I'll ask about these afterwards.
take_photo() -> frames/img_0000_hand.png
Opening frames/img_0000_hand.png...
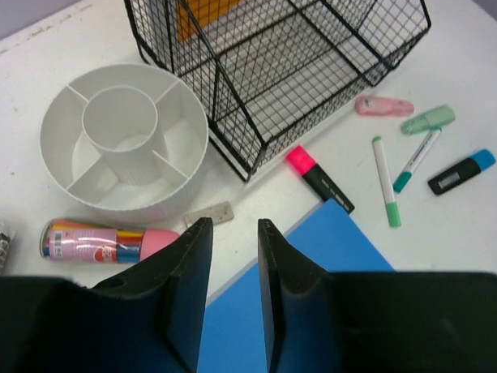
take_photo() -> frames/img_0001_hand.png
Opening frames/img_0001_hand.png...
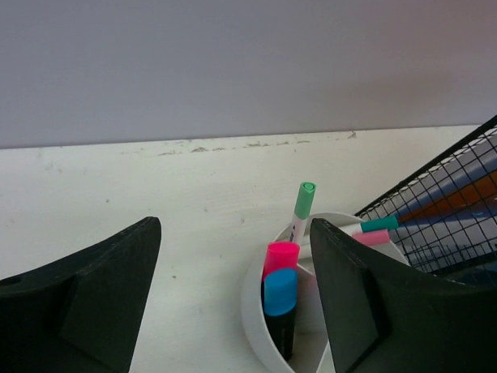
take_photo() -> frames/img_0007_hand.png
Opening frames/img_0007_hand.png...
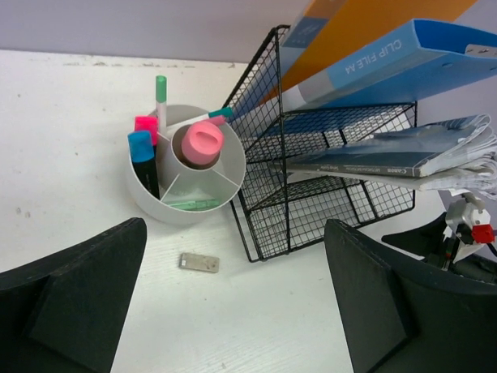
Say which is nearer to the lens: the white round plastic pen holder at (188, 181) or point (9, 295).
point (9, 295)
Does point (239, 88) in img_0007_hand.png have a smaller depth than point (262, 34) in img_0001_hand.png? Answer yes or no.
no
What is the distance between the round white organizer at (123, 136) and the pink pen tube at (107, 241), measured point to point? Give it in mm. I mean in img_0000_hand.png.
103
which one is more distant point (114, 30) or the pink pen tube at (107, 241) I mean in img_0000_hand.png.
point (114, 30)
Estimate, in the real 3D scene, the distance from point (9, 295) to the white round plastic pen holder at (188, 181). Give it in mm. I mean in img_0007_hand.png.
336
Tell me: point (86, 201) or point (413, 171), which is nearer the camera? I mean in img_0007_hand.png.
point (413, 171)
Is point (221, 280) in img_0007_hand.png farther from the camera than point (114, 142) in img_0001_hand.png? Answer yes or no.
yes
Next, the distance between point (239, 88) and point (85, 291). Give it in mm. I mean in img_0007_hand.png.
365
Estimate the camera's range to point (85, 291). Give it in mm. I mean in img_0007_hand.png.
95
